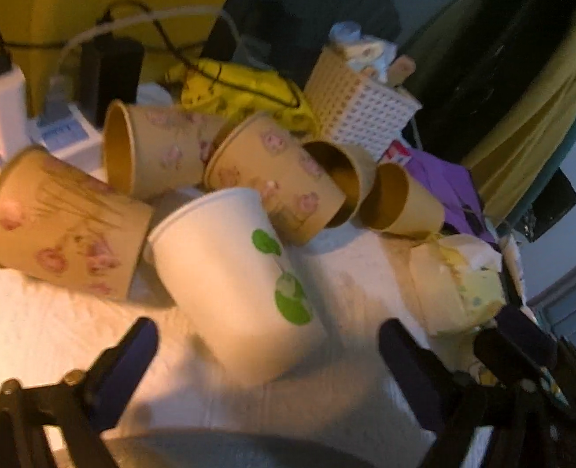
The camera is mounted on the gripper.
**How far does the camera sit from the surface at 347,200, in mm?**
about 217 mm

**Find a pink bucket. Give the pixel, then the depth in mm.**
no pink bucket in this image

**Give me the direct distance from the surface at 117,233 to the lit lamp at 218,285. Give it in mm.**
not found

